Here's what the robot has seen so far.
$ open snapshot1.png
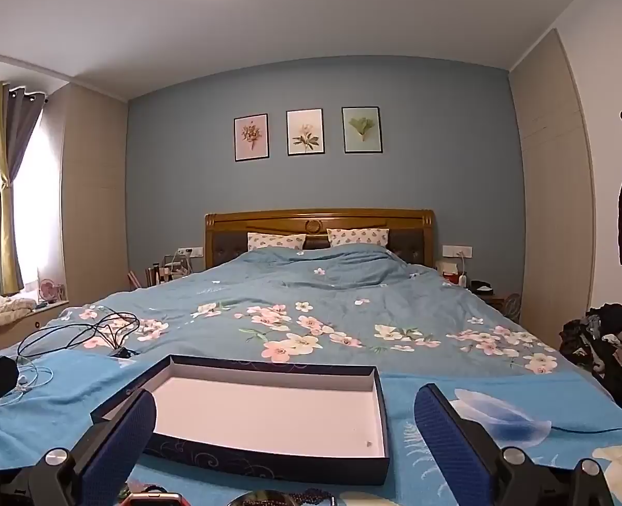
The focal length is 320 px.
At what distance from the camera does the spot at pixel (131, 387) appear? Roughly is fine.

0.3 m

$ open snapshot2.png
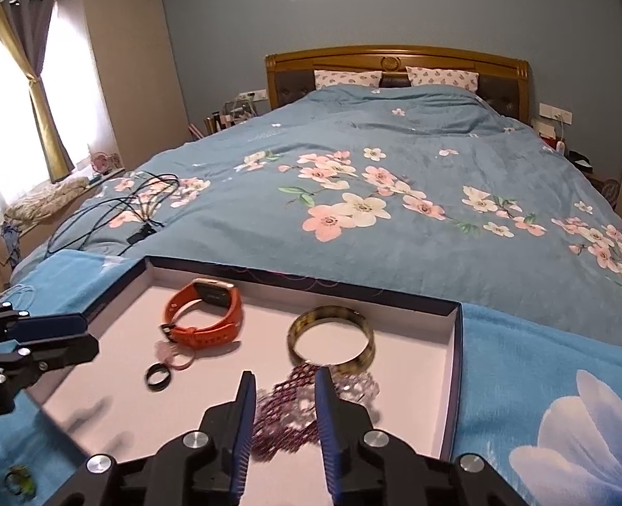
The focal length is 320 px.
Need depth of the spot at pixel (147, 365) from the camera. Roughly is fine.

0.2 m

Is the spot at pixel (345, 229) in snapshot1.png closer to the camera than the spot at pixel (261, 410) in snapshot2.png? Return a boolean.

False

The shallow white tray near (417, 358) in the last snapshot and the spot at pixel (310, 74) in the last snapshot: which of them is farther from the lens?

The spot at pixel (310, 74) in the last snapshot

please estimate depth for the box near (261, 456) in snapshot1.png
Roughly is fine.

0.2 m

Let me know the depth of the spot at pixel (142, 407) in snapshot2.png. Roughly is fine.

0.2 m

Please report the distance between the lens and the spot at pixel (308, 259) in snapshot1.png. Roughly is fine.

2.1 m

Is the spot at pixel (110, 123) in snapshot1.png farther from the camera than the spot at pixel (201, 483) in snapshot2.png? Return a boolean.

True

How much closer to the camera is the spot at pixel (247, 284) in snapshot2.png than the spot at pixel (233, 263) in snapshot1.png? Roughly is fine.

1.8 m

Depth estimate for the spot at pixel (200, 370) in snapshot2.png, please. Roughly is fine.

0.2 m

